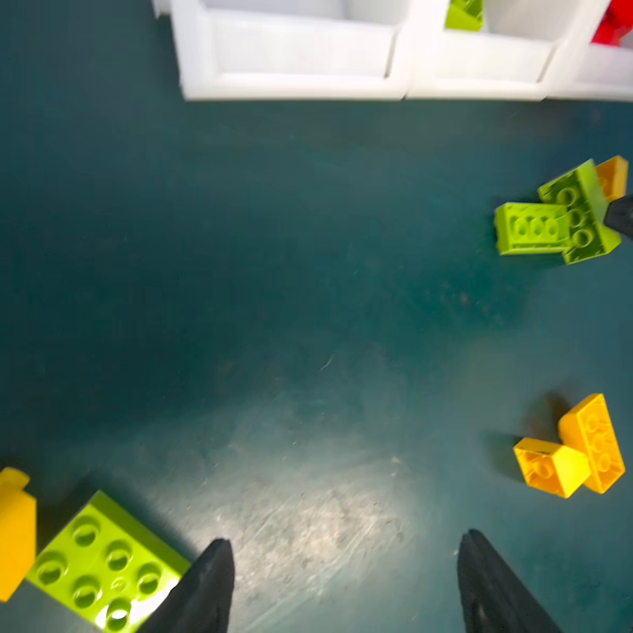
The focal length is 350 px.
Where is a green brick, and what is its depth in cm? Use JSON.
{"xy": [575, 190], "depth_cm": 25.8}
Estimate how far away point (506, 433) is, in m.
0.258
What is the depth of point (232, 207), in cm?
18.7
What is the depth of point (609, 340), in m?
0.308
